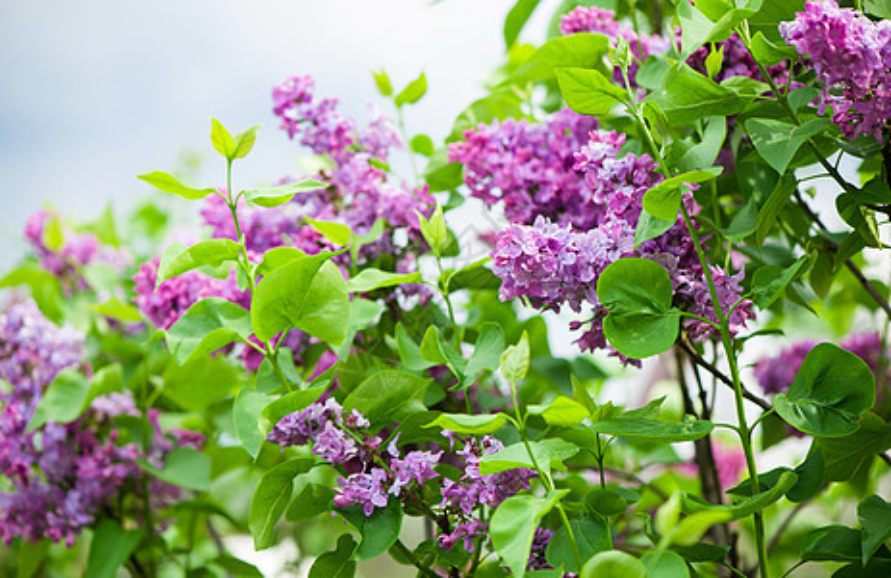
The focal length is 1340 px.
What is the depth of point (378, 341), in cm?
116.7
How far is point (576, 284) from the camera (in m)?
0.887
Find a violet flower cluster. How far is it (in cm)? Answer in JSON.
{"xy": [593, 249], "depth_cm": 88.0}
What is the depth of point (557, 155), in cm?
109.2
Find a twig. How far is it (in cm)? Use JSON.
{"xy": [722, 376], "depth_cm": 98.5}
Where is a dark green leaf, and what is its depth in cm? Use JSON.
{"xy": [637, 307], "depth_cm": 86.7}
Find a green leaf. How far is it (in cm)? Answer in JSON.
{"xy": [655, 430], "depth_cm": 84.4}
